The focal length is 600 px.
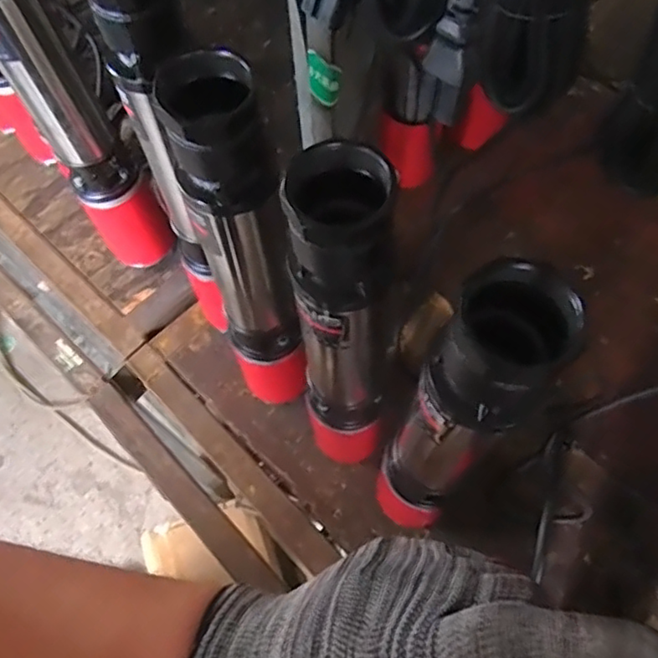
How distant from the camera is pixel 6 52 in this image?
48.8 centimetres

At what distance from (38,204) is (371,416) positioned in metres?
0.576

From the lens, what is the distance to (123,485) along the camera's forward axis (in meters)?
1.441

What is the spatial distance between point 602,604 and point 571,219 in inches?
18.09

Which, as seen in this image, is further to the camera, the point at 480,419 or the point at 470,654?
the point at 480,419

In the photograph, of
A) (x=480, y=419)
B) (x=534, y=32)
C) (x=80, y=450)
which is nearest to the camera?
(x=480, y=419)

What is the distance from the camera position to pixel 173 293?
76.2cm

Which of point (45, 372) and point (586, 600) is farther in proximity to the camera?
point (45, 372)

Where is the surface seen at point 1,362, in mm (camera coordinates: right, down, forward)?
(-830, 86, 1532)

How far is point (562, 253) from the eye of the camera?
0.772 metres

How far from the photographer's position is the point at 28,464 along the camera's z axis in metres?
1.472

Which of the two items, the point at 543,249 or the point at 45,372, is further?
the point at 45,372

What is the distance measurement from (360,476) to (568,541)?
0.744 feet

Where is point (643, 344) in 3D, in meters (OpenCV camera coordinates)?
(0.371, 0.018, 0.713)

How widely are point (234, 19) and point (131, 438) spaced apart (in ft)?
2.326

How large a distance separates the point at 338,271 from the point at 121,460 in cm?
131.0

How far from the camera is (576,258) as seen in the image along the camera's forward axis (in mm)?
768

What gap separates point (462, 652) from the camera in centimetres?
17.7

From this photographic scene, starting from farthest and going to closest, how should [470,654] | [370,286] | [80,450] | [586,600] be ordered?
[80,450], [586,600], [370,286], [470,654]

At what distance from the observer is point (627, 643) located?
6.68 inches

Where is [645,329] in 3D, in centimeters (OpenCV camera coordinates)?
(38.0, 0.1, 72.4)

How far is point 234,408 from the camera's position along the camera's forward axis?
70.3 cm

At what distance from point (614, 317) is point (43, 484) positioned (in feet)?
4.305
